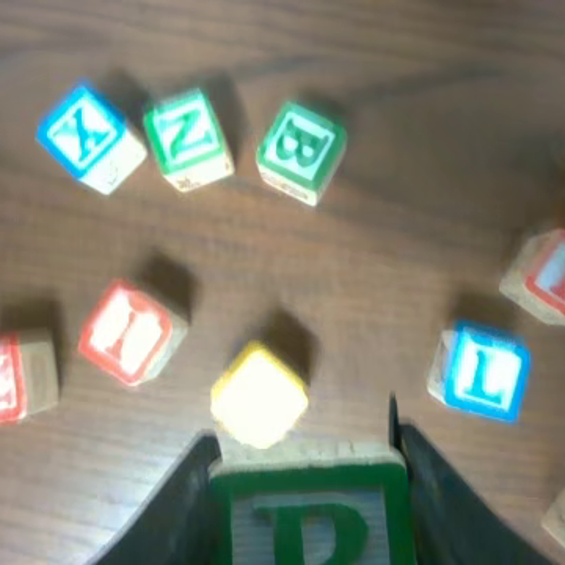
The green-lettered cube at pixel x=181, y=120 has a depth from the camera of 0.217 metres.
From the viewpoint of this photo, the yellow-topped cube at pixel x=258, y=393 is 0.208 metres away.
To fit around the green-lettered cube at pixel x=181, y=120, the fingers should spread 0.029 metres.
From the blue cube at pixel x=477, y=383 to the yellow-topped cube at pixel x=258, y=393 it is 0.089 metres.
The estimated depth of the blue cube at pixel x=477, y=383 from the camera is 0.205 metres.
